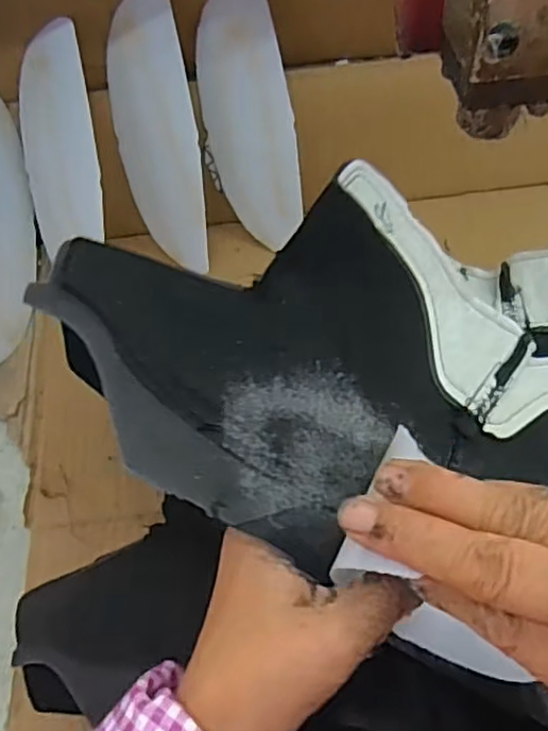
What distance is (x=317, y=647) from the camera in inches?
9.73

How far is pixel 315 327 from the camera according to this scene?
11.96 inches

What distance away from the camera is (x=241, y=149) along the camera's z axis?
53.9 centimetres

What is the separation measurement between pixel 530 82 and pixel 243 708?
0.232 metres

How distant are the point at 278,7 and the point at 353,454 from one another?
34.8cm

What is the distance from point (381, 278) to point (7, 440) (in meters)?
0.326

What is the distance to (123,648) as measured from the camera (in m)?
0.447

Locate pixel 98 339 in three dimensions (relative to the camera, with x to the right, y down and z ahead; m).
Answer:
(-0.062, -0.009, 0.239)

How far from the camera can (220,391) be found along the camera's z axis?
0.261 meters

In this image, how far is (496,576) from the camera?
0.645 ft

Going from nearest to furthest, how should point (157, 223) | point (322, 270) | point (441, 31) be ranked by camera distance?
point (441, 31), point (322, 270), point (157, 223)

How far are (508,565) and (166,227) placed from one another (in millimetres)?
439

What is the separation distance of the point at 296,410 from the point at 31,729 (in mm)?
286

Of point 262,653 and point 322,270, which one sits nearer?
point 262,653

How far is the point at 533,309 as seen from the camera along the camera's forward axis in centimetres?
40.5

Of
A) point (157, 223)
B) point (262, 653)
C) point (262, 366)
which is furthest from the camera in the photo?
point (157, 223)

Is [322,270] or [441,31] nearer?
[441,31]

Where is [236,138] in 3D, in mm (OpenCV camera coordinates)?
(-31, -183, 536)

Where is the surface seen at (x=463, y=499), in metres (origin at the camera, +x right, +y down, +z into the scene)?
(0.061, 0.043, 0.217)

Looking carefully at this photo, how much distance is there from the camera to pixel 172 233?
1.857 feet

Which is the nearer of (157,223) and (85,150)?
(85,150)

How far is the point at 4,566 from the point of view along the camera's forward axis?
46.8cm

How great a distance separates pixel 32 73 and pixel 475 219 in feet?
1.253
